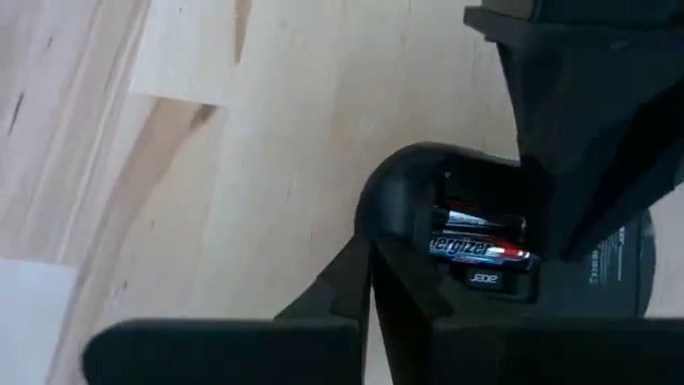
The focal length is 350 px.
The spot at <655, 49> sits 6.7 cm from the camera.
Depth-wise, of the spot at <294, 132> and the spot at <482, 261>, the nearer is the spot at <482, 261>.
Of the pair the spot at <76, 176> and the spot at <382, 261>, the one farther out is the spot at <76, 176>.
The spot at <262, 168> has a depth from the camera of 14.5 cm.
The camera sees the spot at <168, 29> at a depth of 15.3 cm.
The estimated distance from the spot at <482, 261> to the spot at <262, 168> is 9.1 cm.
